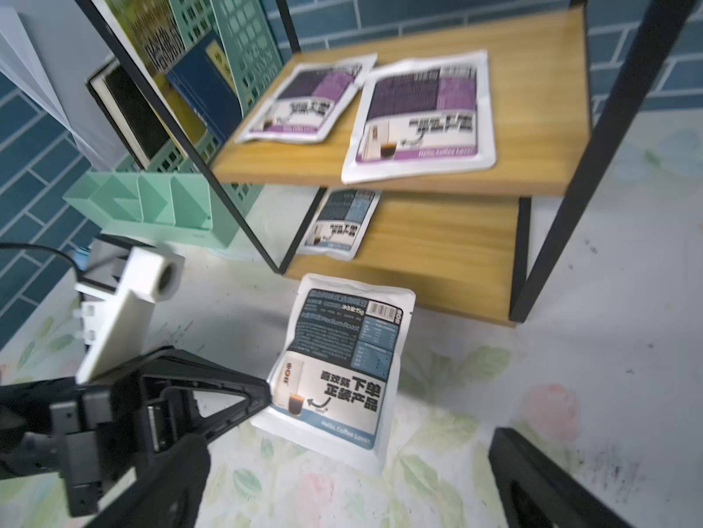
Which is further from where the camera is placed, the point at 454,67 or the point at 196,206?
the point at 196,206

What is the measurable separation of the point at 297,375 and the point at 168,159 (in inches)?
19.94

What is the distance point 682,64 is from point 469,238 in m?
0.334

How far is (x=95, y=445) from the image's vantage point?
15.5 cm

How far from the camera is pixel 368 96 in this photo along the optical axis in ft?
0.864

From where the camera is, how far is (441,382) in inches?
11.72

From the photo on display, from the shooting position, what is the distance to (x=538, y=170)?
0.600 ft

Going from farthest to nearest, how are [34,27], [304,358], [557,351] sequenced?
1. [34,27]
2. [557,351]
3. [304,358]

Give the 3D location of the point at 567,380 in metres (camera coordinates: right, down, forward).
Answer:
(0.197, 0.100, 0.275)

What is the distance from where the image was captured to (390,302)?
234mm

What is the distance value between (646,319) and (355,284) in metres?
0.280

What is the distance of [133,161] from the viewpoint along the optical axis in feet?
1.845

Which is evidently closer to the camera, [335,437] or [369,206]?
[335,437]

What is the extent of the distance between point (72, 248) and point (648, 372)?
3.078ft

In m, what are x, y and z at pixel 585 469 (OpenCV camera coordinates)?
(0.187, 0.153, 0.238)

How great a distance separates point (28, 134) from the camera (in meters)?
0.542

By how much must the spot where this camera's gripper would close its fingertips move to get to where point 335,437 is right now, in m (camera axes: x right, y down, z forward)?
(-0.008, 0.055, 0.102)

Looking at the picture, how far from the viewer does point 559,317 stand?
1.007 ft

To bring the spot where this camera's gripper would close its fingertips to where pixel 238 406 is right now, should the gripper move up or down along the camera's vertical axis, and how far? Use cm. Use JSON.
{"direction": "down", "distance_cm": 4.0}

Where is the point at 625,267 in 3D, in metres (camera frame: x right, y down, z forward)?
(0.285, 0.004, 0.319)

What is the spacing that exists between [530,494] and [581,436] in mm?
243

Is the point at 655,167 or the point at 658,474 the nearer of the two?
the point at 658,474

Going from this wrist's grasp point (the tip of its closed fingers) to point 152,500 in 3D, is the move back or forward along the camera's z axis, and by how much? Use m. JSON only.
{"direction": "back", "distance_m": 0.028}

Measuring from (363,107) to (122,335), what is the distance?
24.5cm

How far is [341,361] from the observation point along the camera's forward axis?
0.215m

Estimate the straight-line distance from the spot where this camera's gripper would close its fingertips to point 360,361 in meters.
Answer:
0.120

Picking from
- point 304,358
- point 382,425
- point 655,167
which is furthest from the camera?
point 655,167
